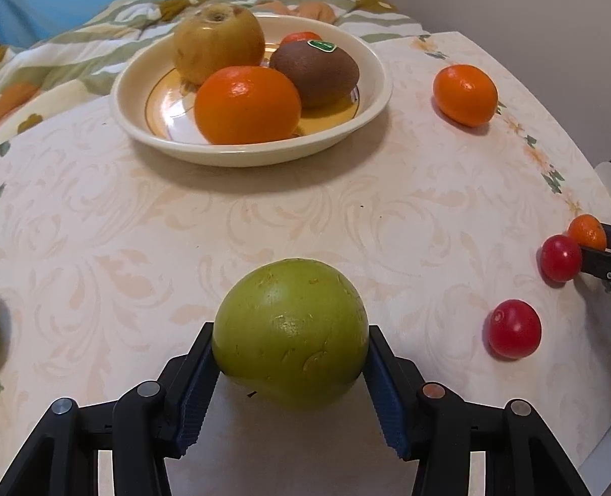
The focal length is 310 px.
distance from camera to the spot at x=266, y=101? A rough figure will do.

Around 6 inches.

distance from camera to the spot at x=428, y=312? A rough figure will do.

Around 6 inches.

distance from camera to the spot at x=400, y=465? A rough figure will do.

Around 4 inches.

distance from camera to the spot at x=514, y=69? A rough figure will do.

Around 25 inches.

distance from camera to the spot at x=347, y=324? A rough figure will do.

Around 4 inches.

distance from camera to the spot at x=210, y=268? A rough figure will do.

Around 6 inches.

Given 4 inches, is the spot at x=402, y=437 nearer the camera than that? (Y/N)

Y.

